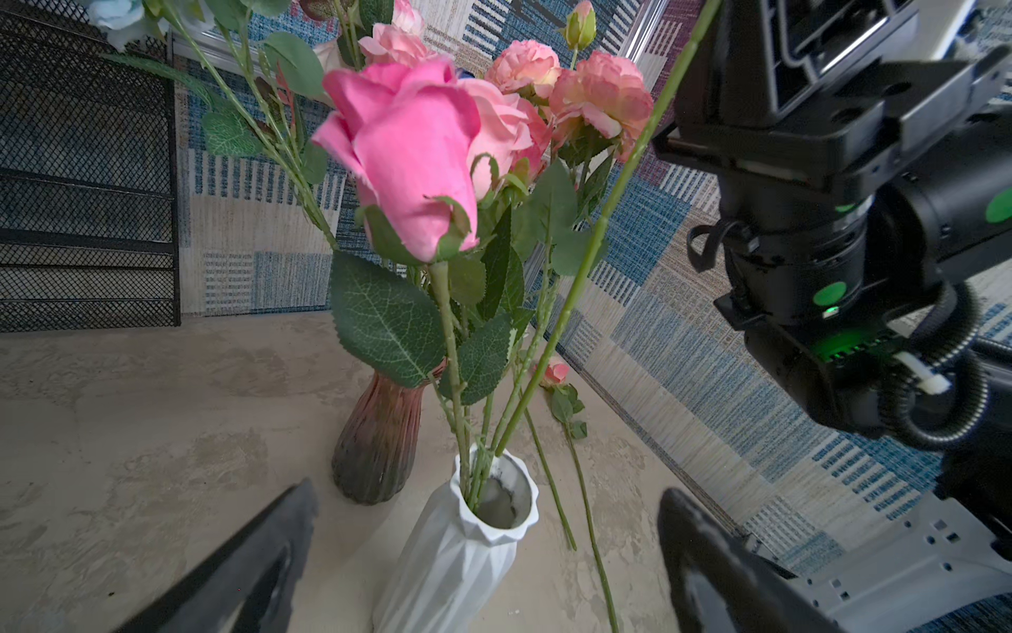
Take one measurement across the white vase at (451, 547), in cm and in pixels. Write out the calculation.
Actual size ≈ 7.6 cm
Edge pixels: (414, 526), (502, 577)
Size in pixels = √((502 - 414)² + (577 - 526)²) = 102 px
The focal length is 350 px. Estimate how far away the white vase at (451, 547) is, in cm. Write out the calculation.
Distance from the camera = focal length × actual size / size in pixels = 350 × 7.6 / 102 = 26.1 cm
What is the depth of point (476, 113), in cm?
10.8
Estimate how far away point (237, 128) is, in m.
0.224
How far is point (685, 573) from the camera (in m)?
0.088
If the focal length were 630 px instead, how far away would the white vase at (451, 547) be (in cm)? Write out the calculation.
Distance from the camera = focal length × actual size / size in pixels = 630 × 7.6 / 102 = 46.9 cm
